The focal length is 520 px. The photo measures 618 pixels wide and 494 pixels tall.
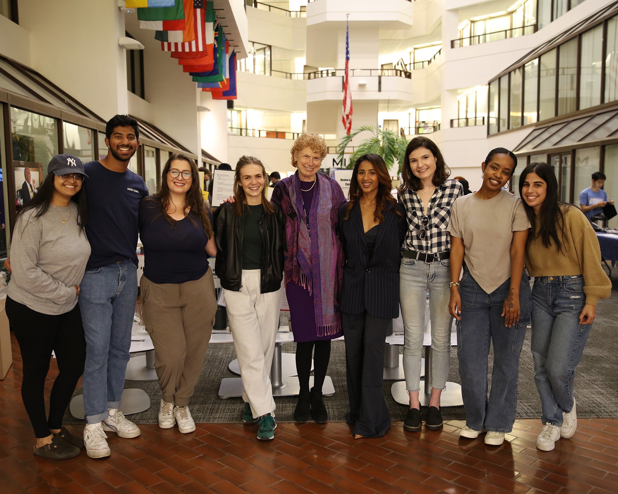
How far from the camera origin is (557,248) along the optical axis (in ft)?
10.8

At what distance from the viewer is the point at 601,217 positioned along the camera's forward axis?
411 inches

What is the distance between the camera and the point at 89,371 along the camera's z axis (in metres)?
3.42

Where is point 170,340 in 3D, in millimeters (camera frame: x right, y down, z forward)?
(-974, 655, 3633)

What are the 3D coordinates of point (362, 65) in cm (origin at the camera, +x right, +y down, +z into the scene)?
(277, -939, 2669)

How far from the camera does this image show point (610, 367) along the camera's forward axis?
520 cm

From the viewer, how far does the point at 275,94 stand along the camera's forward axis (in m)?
31.7

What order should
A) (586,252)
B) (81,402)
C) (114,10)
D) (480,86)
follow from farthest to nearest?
1. (480,86)
2. (114,10)
3. (81,402)
4. (586,252)

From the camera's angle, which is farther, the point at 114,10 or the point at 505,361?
the point at 114,10

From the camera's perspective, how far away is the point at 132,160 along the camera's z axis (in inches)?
456

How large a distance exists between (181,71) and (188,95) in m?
0.74

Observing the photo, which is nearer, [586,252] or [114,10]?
[586,252]

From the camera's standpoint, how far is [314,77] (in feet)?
90.6

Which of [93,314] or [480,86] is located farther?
[480,86]

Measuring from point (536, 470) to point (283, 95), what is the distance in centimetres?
3087

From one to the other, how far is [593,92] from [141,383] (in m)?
13.8

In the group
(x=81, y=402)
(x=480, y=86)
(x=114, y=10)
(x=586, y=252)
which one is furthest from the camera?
(x=480, y=86)

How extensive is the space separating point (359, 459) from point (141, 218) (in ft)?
7.12

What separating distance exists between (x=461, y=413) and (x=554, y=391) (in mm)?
859

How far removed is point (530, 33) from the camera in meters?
22.5

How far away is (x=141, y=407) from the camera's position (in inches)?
164

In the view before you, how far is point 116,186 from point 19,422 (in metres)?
1.97

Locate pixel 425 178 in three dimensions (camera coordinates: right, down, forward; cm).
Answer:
(81, -48, 360)
